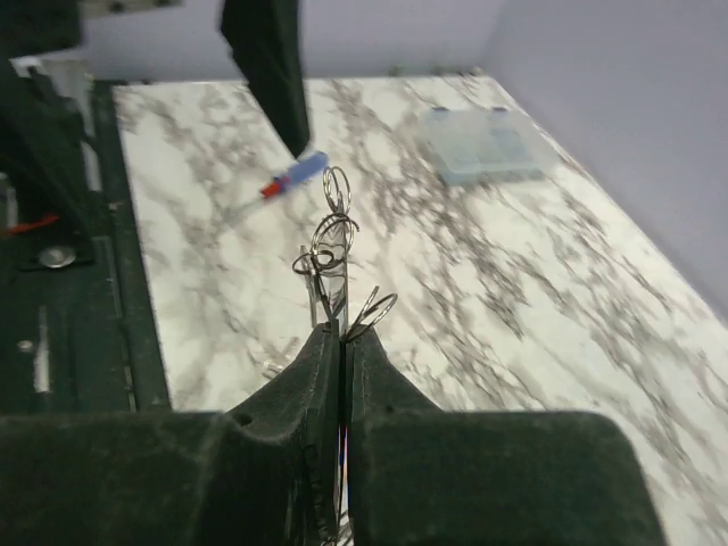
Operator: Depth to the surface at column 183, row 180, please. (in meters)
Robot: 0.562 m.
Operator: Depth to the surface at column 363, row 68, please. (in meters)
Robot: 0.859 m.
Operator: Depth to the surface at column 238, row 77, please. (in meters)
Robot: 0.768 m.
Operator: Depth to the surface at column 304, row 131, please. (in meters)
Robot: 0.196 m.
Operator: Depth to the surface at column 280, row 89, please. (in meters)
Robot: 0.190 m.
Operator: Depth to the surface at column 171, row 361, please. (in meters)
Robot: 0.419 m.
